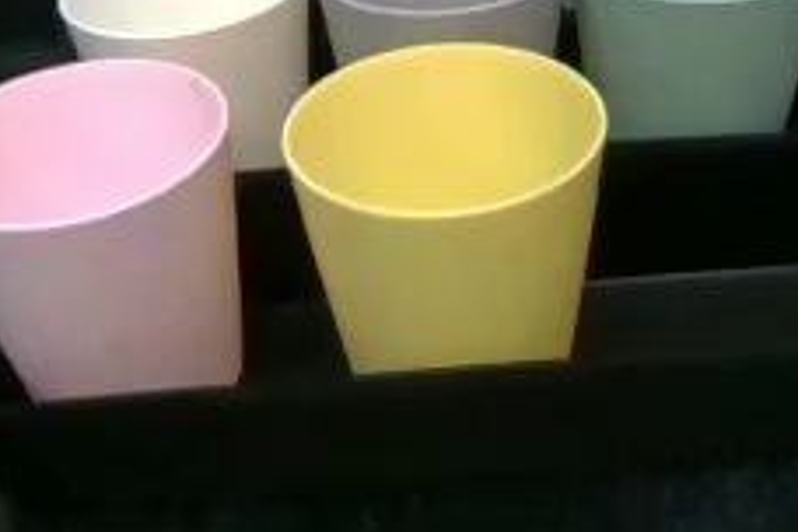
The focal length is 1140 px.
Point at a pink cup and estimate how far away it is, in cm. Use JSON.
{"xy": [82, 225], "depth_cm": 23.2}
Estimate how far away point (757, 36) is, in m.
0.312
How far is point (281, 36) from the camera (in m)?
0.341
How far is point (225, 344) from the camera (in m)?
0.286
